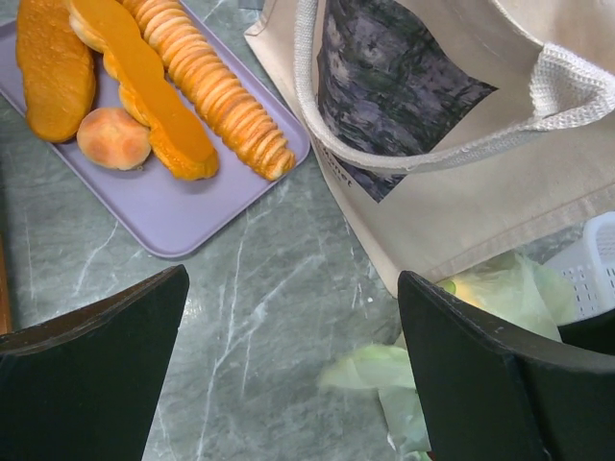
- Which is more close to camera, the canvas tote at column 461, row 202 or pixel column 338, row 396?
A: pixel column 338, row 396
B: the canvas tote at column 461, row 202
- B
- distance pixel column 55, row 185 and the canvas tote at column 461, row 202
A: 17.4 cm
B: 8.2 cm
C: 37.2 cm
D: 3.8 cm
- C
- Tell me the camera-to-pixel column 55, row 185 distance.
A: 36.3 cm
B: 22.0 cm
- A
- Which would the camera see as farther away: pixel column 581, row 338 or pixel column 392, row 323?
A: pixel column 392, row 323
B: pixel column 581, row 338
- A
